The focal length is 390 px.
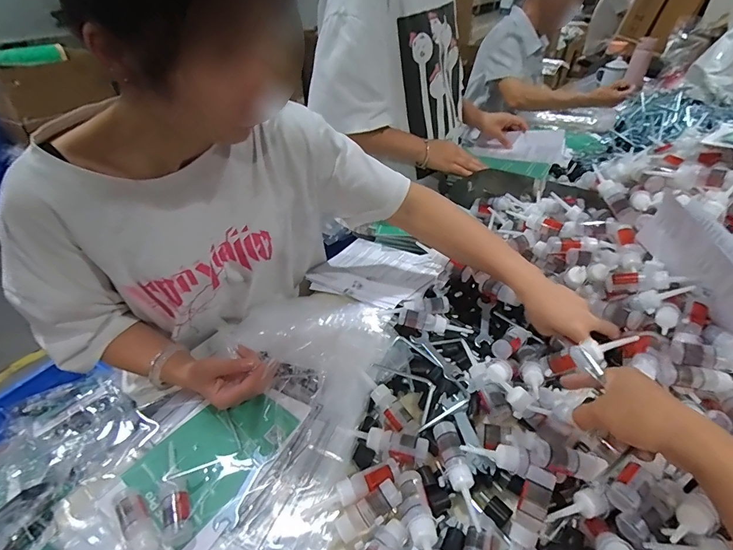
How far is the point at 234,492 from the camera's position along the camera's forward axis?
441 millimetres

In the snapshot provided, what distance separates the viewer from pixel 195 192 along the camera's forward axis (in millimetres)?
523

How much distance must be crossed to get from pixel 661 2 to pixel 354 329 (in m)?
2.641

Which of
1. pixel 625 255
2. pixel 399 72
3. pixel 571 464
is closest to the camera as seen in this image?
pixel 571 464

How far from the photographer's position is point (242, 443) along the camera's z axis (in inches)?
19.04

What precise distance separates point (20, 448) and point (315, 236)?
0.750m

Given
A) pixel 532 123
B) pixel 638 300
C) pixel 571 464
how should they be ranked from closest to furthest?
pixel 571 464 < pixel 638 300 < pixel 532 123

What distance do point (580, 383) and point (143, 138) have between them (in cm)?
54.4

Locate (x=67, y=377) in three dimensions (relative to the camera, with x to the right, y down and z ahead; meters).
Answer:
(-0.766, 0.261, 1.022)

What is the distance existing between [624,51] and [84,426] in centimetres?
221.2

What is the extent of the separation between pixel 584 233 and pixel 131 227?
65.9 cm

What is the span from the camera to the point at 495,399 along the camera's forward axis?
47.9cm

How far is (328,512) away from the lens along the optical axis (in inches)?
16.47

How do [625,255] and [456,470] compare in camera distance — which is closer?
[456,470]

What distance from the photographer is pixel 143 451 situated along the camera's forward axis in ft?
1.606

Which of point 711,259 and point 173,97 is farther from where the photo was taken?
point 711,259

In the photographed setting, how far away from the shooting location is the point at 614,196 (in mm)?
631

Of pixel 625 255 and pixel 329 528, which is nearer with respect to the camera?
pixel 329 528

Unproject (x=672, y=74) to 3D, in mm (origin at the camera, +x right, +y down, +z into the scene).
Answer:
(1209, -792, 1540)

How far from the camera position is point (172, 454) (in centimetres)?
47.5

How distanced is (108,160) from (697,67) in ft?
4.994

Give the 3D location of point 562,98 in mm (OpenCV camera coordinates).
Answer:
(613, -553, 1221)

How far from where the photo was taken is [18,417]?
3.045 ft
